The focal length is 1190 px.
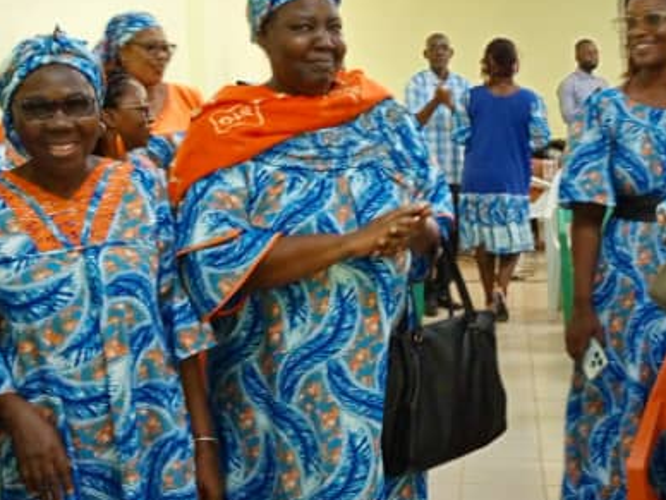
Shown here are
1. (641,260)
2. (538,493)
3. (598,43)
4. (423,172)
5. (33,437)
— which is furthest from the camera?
(598,43)

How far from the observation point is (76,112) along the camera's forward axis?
84.4 inches

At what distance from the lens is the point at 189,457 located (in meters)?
2.21

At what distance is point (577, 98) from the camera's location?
891 cm

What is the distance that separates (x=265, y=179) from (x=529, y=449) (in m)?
2.78

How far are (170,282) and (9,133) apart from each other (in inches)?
16.4

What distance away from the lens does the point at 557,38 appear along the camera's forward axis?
10167mm

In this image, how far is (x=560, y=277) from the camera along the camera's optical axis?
6.72 metres

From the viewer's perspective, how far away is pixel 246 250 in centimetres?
221

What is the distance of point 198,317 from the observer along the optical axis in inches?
88.1

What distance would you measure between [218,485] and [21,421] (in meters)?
0.44

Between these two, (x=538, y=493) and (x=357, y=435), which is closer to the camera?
(x=357, y=435)

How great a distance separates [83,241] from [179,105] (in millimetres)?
2033

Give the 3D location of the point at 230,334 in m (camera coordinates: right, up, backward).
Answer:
(-0.20, -0.16, -2.34)

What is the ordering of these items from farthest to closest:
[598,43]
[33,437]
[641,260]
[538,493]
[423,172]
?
1. [598,43]
2. [538,493]
3. [641,260]
4. [423,172]
5. [33,437]

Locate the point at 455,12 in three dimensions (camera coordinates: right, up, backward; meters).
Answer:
(1.07, 2.07, -10.25)

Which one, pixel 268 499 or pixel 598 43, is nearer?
pixel 268 499

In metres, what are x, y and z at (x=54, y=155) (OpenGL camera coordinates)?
(-0.50, 0.17, -2.13)

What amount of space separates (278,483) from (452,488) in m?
2.10

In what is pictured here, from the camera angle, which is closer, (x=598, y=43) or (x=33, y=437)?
(x=33, y=437)

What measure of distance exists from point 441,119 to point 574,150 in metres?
4.44

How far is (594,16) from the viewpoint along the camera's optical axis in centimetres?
1004

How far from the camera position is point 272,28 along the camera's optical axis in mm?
2320
